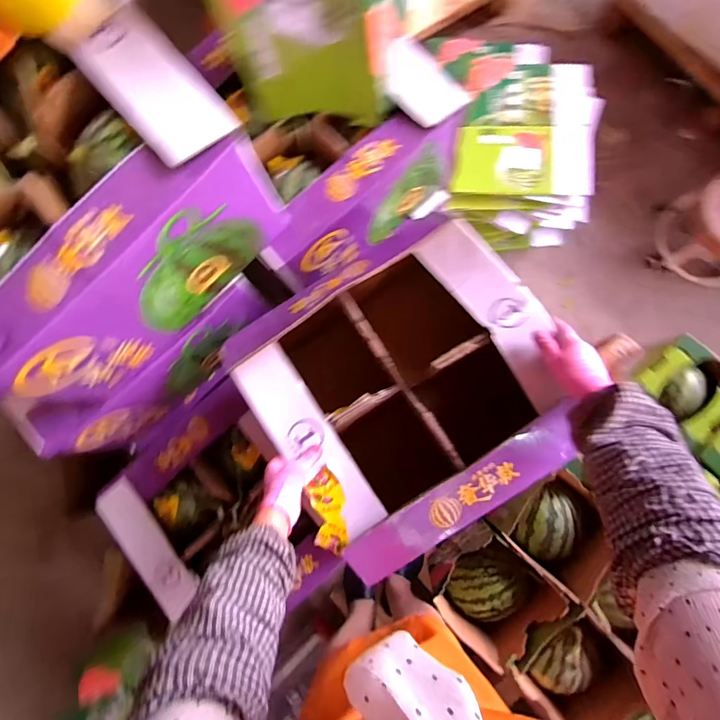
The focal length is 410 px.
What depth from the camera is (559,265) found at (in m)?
1.54

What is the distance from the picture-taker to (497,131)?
4.065 feet

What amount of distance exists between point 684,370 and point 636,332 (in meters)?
0.46

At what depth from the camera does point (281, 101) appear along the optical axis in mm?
906

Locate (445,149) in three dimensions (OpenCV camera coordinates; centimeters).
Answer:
(16.6, -40.9, 79.8)

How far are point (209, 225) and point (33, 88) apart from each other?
0.29 metres

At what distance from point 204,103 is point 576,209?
1143mm

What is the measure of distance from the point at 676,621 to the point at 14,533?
2478 mm

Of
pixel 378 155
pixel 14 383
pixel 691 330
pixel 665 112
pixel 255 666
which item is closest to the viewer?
pixel 255 666

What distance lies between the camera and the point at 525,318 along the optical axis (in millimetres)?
606

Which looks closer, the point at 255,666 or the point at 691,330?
the point at 255,666

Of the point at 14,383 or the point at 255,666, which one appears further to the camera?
the point at 14,383

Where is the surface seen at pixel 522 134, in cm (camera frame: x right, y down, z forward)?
(48.1, -66.4, 120.9)

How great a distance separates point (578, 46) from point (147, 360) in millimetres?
2059

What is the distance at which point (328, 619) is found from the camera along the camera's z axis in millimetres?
1351

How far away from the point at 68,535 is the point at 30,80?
198.8 cm

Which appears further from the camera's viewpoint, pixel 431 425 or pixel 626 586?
pixel 431 425

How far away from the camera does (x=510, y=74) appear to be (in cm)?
130.6

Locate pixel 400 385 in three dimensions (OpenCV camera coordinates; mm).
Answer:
(69, 42, 689)

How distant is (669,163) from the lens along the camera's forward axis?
62.53 inches

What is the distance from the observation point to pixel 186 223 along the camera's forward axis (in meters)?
0.49

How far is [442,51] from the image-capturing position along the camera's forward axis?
1535 millimetres

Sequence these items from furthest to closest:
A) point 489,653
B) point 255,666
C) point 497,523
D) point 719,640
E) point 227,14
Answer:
1. point 497,523
2. point 489,653
3. point 227,14
4. point 255,666
5. point 719,640
